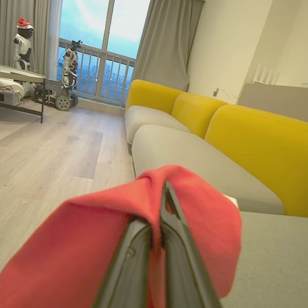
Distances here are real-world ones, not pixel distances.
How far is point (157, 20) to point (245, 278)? 370 cm
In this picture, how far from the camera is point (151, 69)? 348 cm
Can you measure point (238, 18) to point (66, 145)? 220 cm
